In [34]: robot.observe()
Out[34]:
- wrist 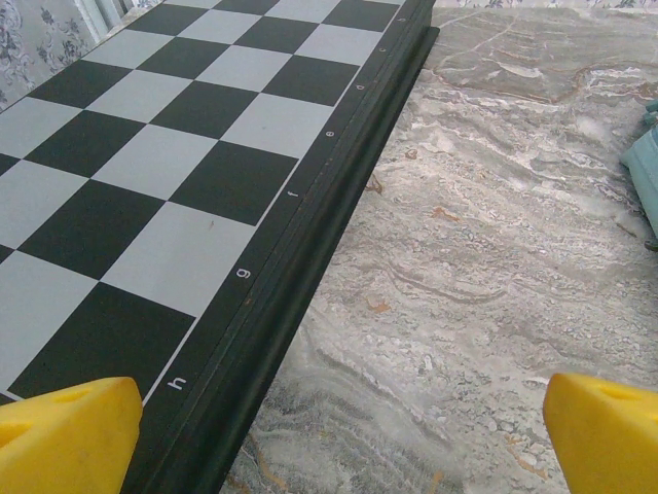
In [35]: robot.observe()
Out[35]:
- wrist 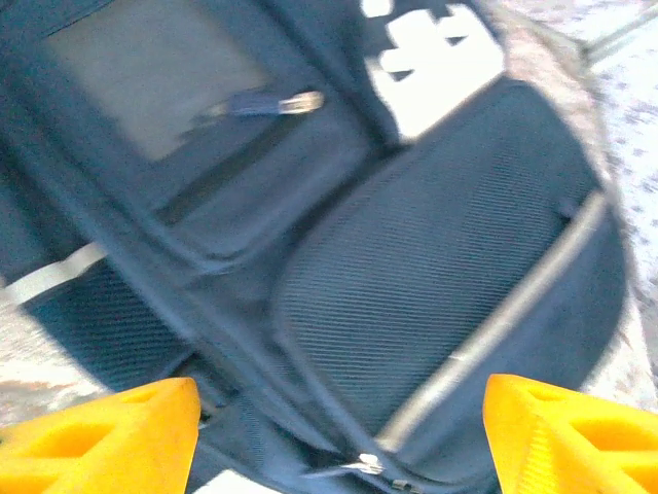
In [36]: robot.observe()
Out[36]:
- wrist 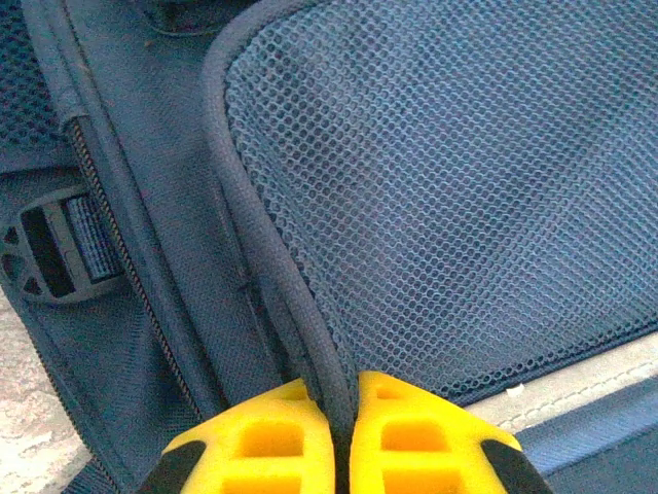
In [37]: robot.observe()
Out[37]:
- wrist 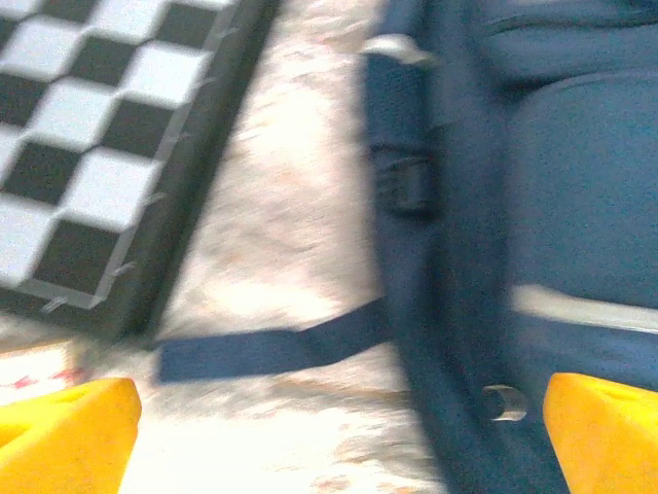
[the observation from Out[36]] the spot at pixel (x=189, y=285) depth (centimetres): 12.0
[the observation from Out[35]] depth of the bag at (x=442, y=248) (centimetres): 22.3
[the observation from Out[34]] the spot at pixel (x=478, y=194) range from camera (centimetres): 21.0
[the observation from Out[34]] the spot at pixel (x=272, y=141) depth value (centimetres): 17.9
